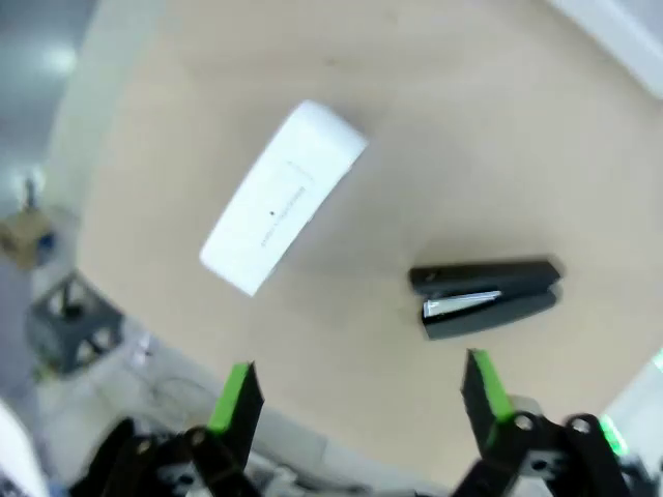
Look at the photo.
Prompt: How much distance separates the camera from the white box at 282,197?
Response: around 22.5cm

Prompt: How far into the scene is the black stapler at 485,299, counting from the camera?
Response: around 27.6cm

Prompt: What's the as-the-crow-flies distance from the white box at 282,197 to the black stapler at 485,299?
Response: around 17.2cm

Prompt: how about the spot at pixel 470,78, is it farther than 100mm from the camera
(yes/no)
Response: yes

